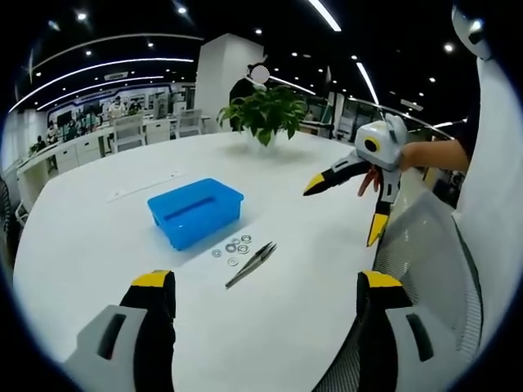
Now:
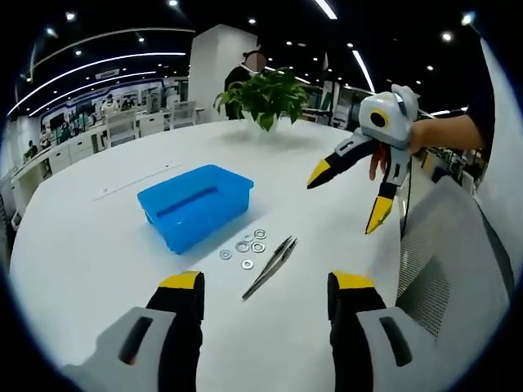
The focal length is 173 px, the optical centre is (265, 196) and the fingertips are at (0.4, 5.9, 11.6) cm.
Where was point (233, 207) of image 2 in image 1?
[226, 216]
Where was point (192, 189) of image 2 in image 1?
[194, 198]
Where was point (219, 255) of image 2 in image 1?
[211, 253]
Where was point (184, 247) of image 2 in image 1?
[184, 245]
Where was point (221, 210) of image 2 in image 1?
[217, 217]
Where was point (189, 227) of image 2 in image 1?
[190, 230]
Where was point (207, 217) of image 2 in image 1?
[205, 223]
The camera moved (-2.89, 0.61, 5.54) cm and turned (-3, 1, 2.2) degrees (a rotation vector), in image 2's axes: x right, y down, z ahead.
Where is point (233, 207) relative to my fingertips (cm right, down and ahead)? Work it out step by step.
Match in image 1: (226, 216)
Lens distortion: small
Corrected for the turn = (226, 216) rotated by (3, -1, -2.2) degrees = (224, 208)
Disparity in x = 224 − 233 = -9 px, too small to triangulate
Depth by eye ≈ 26.8 cm
Right of the camera = (x − centre x) × depth ÷ focal length = (233 − 265) × 26.8 ÷ 173 = -5.0 cm
Down from the camera = (y − centre y) × depth ÷ focal length = (207 − 196) × 26.8 ÷ 173 = 1.7 cm
Offset = (right, down, depth) − fingertips = (-5.0, 1.7, 26.8) − (0.4, 5.9, 11.6) = (-5.4, -4.2, 15.2) cm
Between the fingers? no
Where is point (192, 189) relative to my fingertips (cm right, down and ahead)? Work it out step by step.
Match in image 1: (194, 198)
Lens distortion: small
Corrected for the turn = (194, 198) rotated by (3, -1, -2.2) degrees = (190, 192)
Disparity in y = 192 − 189 = 3 px, too small to triangulate
Depth by eye ≈ 31.6 cm
Right of the camera ≈ -14.2 cm
Down from the camera ≈ -1.3 cm
Offset = (right, down, depth) − fingertips = (-14.2, -1.3, 31.6) − (0.4, 5.9, 11.6) = (-14.6, -7.2, 20.0) cm
Between the fingers? no
